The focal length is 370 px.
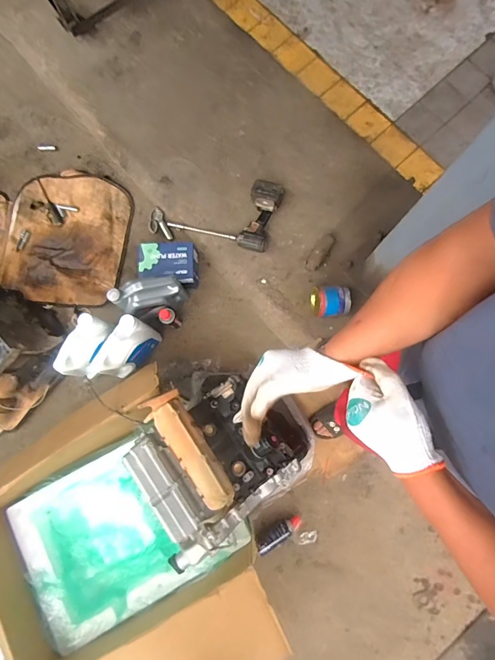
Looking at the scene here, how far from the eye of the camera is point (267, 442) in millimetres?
1131

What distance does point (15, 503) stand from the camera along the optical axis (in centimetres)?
115.9

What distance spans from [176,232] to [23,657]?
4.760ft

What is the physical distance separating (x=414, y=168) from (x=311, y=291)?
2.367ft

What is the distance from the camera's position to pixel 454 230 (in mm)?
383

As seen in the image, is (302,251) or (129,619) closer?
(129,619)

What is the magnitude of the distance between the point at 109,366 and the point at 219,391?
0.383 m

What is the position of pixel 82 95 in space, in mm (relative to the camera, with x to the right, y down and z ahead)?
(-735, -1044, 1639)

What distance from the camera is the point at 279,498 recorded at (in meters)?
1.388

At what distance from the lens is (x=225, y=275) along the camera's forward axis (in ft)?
4.910

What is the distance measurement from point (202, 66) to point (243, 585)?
199.6cm

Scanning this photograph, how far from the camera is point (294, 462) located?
3.914 feet

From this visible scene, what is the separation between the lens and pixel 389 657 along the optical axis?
4.363 ft

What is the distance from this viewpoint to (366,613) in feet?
4.414

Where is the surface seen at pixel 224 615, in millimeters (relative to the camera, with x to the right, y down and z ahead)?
(-63, 792, 1018)

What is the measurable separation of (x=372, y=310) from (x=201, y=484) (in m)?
0.766

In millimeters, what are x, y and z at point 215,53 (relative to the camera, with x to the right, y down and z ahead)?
(-143, -1244, 1652)

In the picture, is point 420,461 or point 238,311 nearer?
point 420,461

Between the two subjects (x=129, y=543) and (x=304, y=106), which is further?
(x=304, y=106)

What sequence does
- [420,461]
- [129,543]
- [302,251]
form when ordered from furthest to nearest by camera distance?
[302,251] > [129,543] > [420,461]

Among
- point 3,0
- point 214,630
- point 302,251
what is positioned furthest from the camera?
point 3,0

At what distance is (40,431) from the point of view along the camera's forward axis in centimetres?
144.8

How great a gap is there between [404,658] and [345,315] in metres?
1.258
